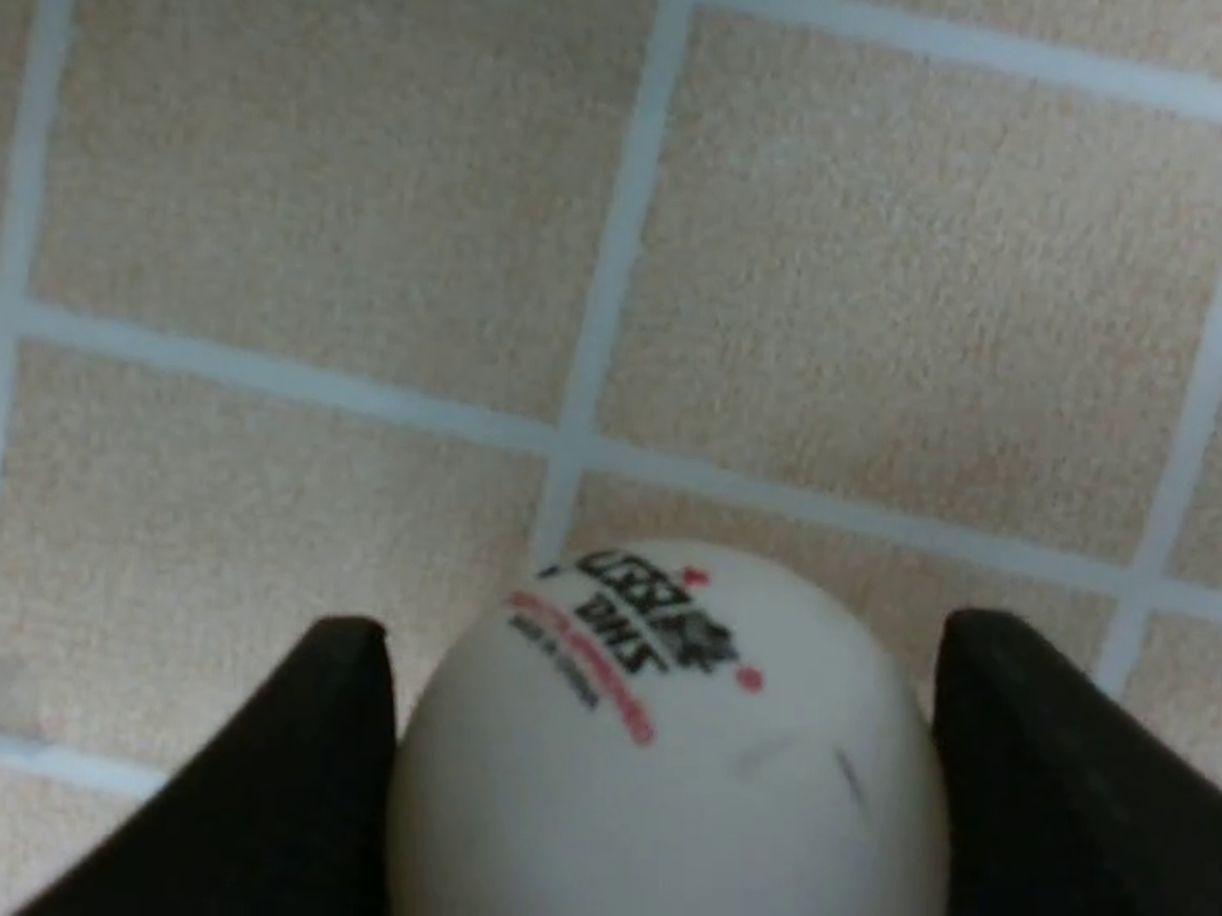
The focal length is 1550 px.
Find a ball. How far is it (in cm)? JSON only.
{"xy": [663, 759], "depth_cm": 9.0}
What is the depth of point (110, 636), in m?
0.130
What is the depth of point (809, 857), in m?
0.088
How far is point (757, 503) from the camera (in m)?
0.125
